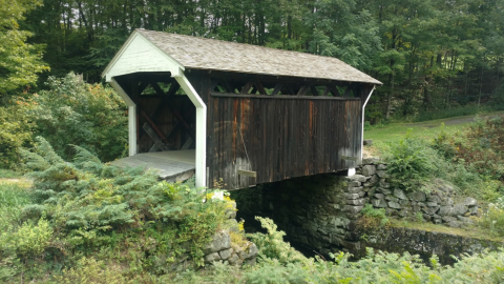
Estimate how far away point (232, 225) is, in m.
6.340
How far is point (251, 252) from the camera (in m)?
6.301
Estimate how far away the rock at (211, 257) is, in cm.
574.0
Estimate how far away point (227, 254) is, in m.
5.932
